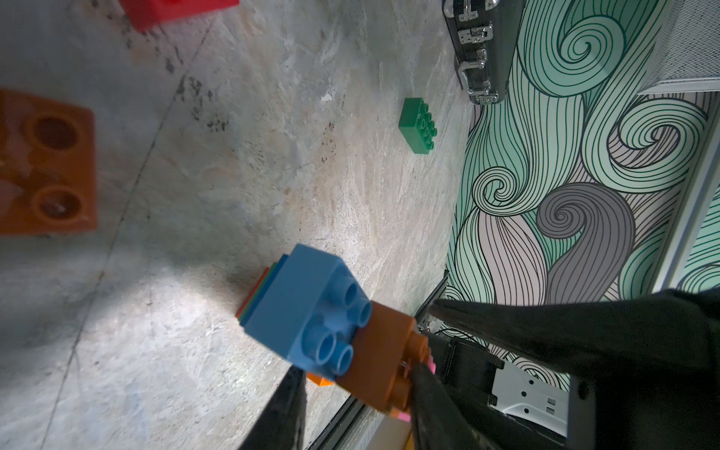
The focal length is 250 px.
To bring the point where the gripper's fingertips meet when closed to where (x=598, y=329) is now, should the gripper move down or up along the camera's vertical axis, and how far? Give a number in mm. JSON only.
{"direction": "up", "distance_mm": 17}

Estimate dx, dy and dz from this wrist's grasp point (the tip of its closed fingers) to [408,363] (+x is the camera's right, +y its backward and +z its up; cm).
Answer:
(2.0, -0.1, 0.3)

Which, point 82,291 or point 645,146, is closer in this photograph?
point 82,291

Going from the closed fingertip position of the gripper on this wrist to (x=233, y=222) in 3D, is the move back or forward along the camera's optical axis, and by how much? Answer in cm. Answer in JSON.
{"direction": "forward", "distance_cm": 3.8}

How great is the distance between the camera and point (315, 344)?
7.7 cm

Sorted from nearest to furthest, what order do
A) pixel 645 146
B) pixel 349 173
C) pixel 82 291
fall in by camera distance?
pixel 82 291 < pixel 349 173 < pixel 645 146

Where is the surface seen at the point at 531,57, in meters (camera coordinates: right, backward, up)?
(0.412, -0.587, 0.375)

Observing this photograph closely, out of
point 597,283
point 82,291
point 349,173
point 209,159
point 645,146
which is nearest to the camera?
point 82,291

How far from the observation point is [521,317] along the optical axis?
10.1 cm

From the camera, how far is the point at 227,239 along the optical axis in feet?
0.434

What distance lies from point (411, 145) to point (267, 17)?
21.6 centimetres

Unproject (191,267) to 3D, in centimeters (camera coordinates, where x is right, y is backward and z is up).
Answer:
(-7.7, -11.9, -1.7)

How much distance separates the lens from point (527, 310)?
0.334 ft

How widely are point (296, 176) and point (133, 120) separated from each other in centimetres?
8.4

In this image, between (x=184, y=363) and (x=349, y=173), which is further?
(x=349, y=173)

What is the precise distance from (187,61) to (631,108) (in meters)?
0.781

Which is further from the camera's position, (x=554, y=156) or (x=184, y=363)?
(x=554, y=156)

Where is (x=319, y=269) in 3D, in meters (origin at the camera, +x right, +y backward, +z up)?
(-0.013, -0.088, -0.013)

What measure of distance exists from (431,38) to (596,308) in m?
0.328

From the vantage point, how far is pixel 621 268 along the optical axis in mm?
563

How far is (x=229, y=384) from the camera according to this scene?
0.150m

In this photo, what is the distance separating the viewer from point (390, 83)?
246 mm

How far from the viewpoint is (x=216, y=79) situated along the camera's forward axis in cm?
11.3

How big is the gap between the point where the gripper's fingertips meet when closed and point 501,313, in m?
0.064

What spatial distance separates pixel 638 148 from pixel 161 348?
0.818 metres

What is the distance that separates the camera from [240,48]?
12.0cm

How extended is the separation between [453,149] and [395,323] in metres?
0.490
